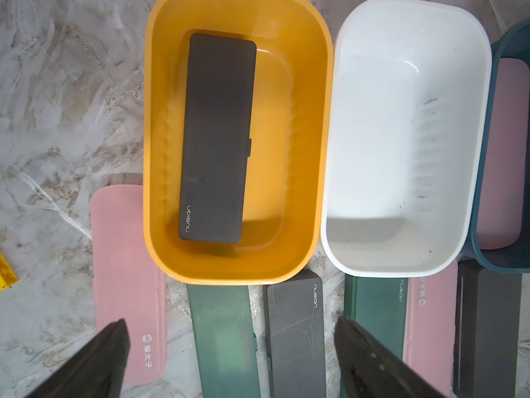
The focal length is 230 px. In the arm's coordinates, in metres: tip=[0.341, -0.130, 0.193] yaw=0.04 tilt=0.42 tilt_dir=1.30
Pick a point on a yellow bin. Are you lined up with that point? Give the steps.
Yellow bin: pixel (153, 167)
Spot straight below the gripper: (213, 242)
Offset right in the image ≈ -0.054 m
Offset up in the image ≈ 0.073 m
Image right, in the arm's axes = (cos(yaw), sin(yaw)) = (cos(0.04), sin(0.04)) = (0.999, 0.040)
Image up, in the arm's axes = (-sin(yaw), cos(yaw)) = (-0.040, 0.999)
Move = offset right · image right + offset up · image up = -0.054 · (0.999, 0.040) + 0.073 · (-0.040, 0.999) = (-0.057, 0.071) m
New position = tip + move = (0.341, -0.130) + (-0.057, 0.071) = (0.284, -0.059) m
Length of the move = √((-0.057)² + 0.071²) = 0.091 m
Lined up (within 0.02 m)? 0.091 ≥ 0.02, so no
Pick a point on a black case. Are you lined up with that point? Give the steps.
Black case: pixel (214, 139)
Spot straight below the gripper: (213, 242)
Offset right in the image ≈ 0.002 m
Offset up in the image ≈ 0.101 m
Image right, in the arm's axes = (cos(yaw), sin(yaw)) = (cos(0.04), sin(0.04)) = (0.999, 0.040)
Image up, in the arm's axes = (-sin(yaw), cos(yaw)) = (-0.040, 0.999)
Move = offset right · image right + offset up · image up = 0.002 · (0.999, 0.040) + 0.101 · (-0.040, 0.999) = (-0.002, 0.101) m
New position = tip + move = (0.341, -0.130) + (-0.002, 0.101) = (0.339, -0.029) m
Length of the move = √((-0.002)² + 0.101²) = 0.101 m
Lined up (within 0.02 m)? 0.101 ≥ 0.02, so no
